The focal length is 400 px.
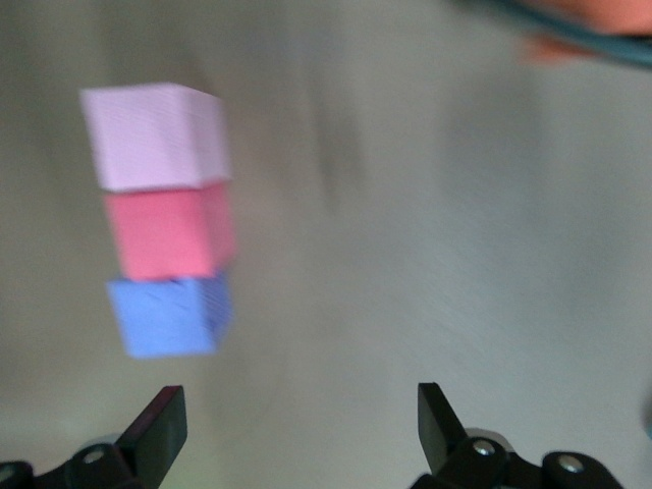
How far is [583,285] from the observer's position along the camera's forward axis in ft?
0.994

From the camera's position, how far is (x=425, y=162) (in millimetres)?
290

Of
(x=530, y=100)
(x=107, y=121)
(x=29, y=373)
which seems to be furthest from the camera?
(x=29, y=373)

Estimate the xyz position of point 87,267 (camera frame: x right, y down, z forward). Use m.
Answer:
(-0.209, 0.019, 0.339)

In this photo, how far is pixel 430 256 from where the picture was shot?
308 mm

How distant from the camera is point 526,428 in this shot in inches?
13.43

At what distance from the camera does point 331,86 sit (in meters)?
0.281

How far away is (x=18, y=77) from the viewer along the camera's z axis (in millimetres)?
298

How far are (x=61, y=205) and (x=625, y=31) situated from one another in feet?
1.265

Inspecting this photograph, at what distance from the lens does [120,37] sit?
28.5 cm

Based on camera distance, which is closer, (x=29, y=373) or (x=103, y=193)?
(x=103, y=193)

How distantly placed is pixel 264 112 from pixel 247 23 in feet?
0.199

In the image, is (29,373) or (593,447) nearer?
(593,447)

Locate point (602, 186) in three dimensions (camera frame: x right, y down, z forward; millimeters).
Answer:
(199, -43, 283)

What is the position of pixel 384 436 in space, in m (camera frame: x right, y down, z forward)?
(0.051, 0.173, 0.357)

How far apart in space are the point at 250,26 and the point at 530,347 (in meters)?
0.328

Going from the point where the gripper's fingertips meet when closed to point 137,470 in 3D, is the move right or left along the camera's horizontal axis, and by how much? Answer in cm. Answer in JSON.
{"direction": "left", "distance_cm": 4.4}

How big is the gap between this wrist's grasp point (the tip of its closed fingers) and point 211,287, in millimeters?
155

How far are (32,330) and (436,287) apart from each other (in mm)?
363

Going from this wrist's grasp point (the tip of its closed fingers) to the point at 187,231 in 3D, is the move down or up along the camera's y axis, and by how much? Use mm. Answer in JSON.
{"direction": "up", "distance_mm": 69}

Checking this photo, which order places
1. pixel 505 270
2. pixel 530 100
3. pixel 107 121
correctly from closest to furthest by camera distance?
1. pixel 107 121
2. pixel 530 100
3. pixel 505 270

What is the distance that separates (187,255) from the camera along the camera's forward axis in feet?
0.865

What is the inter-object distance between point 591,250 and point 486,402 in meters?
0.153

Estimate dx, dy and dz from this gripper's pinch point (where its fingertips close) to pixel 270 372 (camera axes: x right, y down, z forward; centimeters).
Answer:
(-4.1, 5.2, 18.6)

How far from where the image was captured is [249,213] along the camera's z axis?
0.313m

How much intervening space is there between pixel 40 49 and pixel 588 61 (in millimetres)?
392

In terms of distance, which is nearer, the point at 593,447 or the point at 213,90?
the point at 213,90
